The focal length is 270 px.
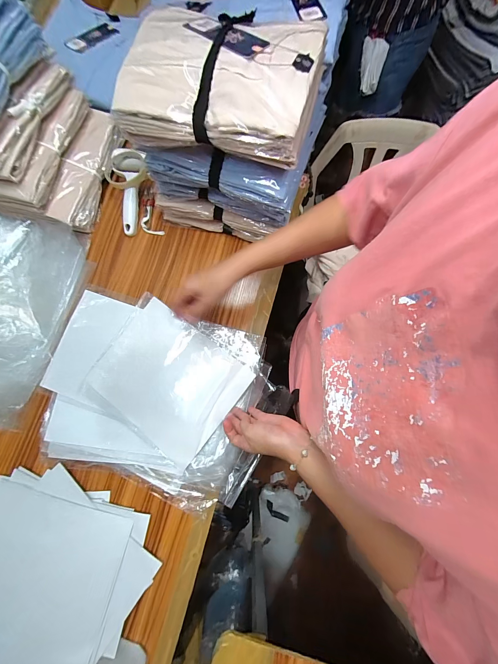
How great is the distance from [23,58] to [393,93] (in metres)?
1.033

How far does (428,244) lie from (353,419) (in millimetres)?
150

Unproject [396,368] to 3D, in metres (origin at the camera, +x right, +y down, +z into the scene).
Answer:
(0.119, 0.029, 0.214)

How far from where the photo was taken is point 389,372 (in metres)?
0.218

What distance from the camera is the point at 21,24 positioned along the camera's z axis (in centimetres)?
42.1

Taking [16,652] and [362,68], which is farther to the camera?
[362,68]

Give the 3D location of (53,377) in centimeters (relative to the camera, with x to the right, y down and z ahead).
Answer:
(-37.1, 8.6, 50.3)

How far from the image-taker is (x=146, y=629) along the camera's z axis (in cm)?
42.5

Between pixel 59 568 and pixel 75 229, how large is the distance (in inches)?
24.64

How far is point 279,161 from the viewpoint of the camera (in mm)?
360

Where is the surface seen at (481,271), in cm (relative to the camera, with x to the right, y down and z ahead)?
(14.6, -3.8, 16.6)

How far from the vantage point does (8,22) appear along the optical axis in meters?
0.407

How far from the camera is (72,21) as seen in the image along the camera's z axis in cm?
59.6

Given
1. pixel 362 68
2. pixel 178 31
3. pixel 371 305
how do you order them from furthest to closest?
pixel 362 68, pixel 178 31, pixel 371 305

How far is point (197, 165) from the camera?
42.2 centimetres

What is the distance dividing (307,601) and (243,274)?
1506 millimetres

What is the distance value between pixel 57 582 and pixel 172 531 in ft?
0.647

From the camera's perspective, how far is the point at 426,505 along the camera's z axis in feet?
0.556

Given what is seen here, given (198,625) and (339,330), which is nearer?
(339,330)

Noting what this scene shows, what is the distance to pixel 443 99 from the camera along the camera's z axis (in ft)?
3.478

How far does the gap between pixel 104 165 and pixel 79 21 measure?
0.363 m

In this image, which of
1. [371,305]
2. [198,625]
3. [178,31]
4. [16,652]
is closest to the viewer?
[371,305]

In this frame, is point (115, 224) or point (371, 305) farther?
point (115, 224)
